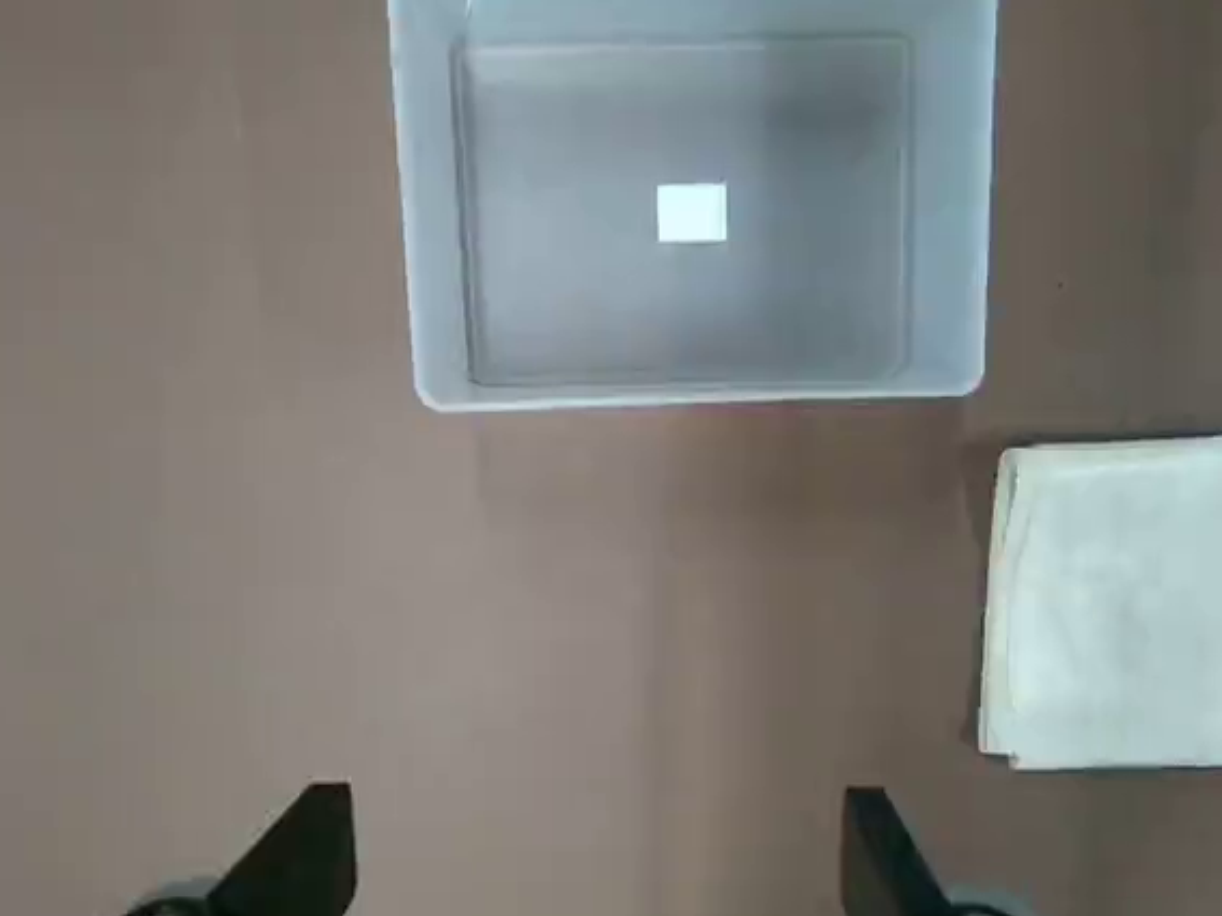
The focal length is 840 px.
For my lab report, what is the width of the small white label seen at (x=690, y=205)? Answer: 2 in
